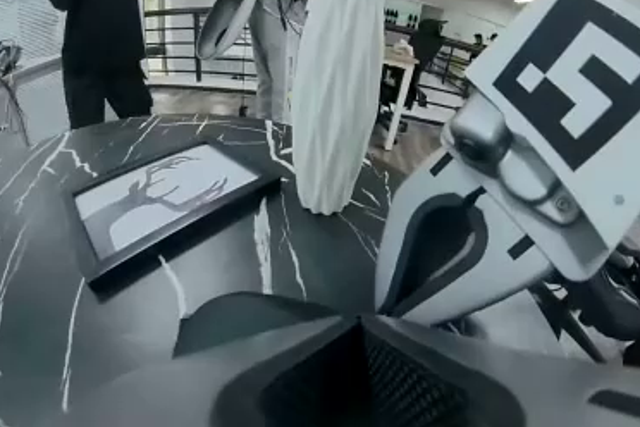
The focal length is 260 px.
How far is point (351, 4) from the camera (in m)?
0.153
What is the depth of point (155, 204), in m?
0.219
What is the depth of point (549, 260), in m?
0.096
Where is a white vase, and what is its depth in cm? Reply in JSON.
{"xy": [338, 73], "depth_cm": 17.5}
